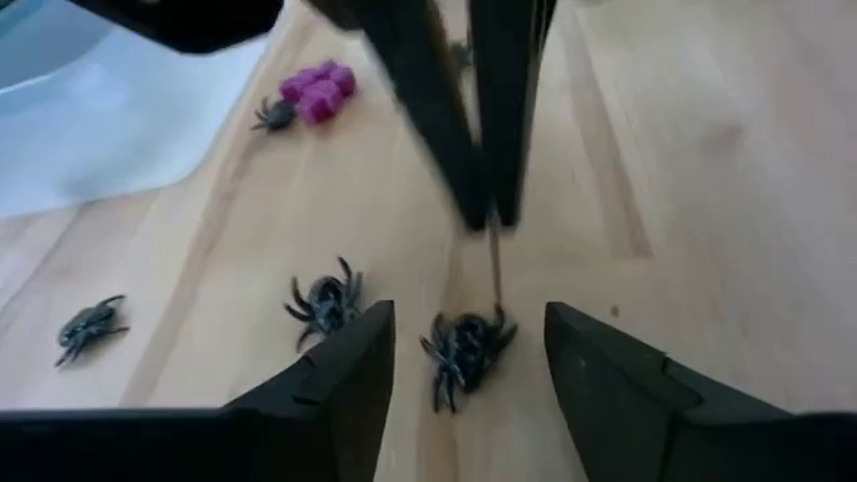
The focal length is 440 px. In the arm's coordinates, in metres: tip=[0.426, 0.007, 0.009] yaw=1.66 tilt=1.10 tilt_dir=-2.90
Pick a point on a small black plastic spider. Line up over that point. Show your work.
Small black plastic spider: at (87, 328)
Spot straight below the gripper: (482, 345)
Gap right in the picture: about -0.153 m
Gap up in the picture: about 0.028 m
Picture right, in the arm's axes = (cos(yaw), sin(yaw)) = (cos(1.66), sin(1.66)) = (-0.089, 0.996)
Picture up, in the arm's axes = (-sin(yaw), cos(yaw)) = (-0.996, -0.089)
Move = gap right * picture right + gap up * picture up = -0.153 * (-0.089, 0.996) + 0.028 * (-0.996, -0.089) = (-0.014, -0.155) m
New position = tip + move = (0.426, 0.007) + (-0.014, -0.155) = (0.412, -0.148) m
Distance to move = sqrt((-0.014)^2 + (-0.155)^2) = 0.156 m
Lined up already (within 0.02 m)? 0.156 >= 0.02, so no
